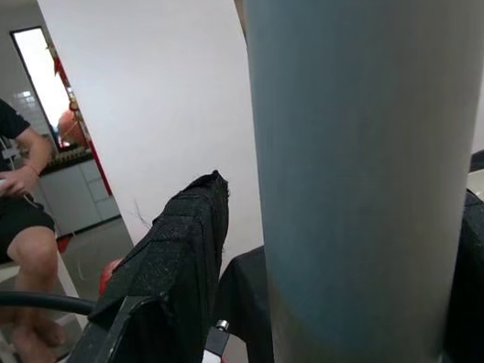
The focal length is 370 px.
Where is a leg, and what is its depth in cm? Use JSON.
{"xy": [364, 160], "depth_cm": 5.4}
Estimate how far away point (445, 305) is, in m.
0.07
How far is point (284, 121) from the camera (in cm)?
5.8
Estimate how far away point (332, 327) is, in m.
0.07
